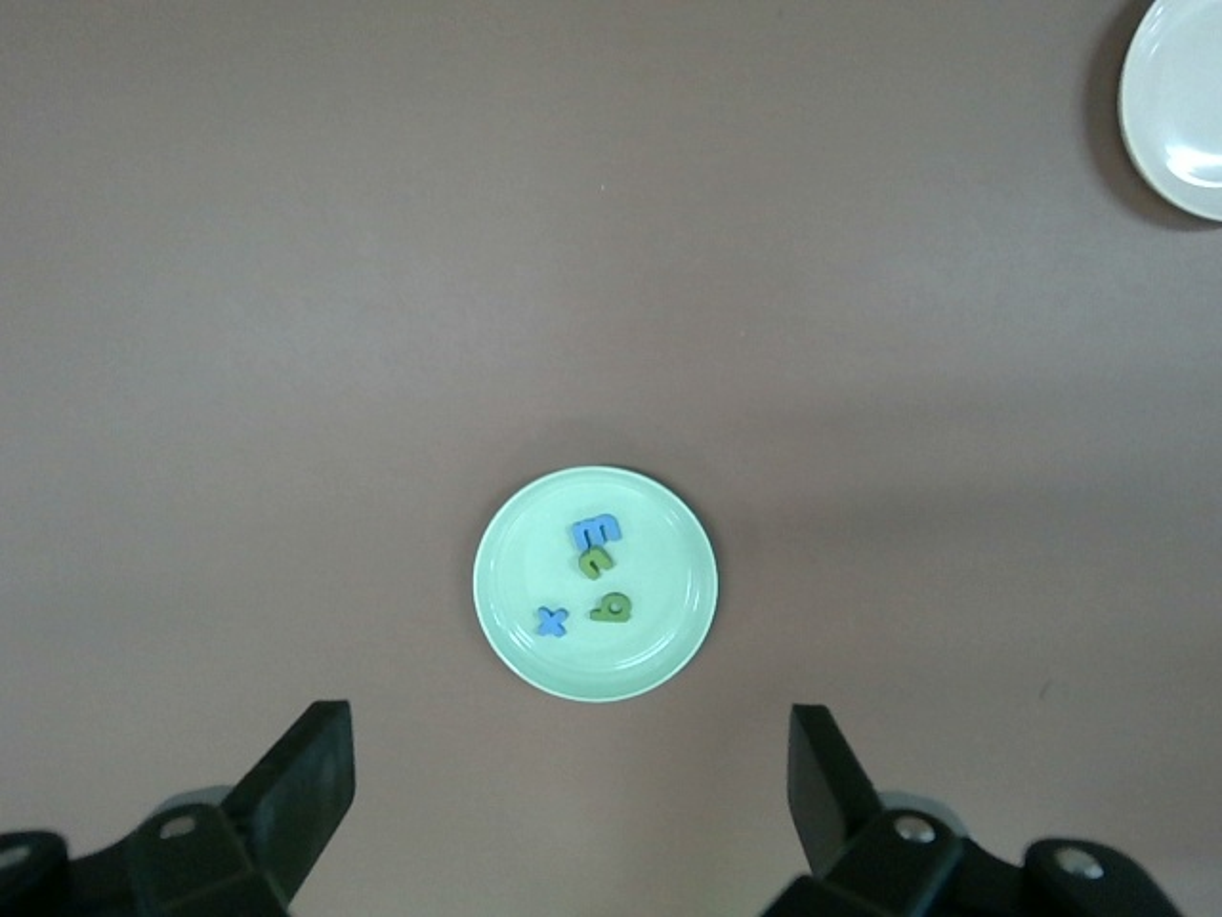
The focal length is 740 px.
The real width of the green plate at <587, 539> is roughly 19.8 centimeters.
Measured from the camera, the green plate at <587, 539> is 61.9 centimeters away.
